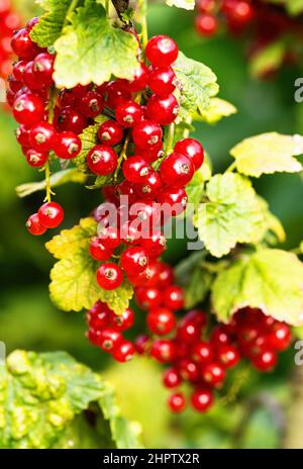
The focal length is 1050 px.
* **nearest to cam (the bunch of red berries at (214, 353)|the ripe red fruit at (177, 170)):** The ripe red fruit.
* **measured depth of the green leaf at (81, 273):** 32.6 cm.
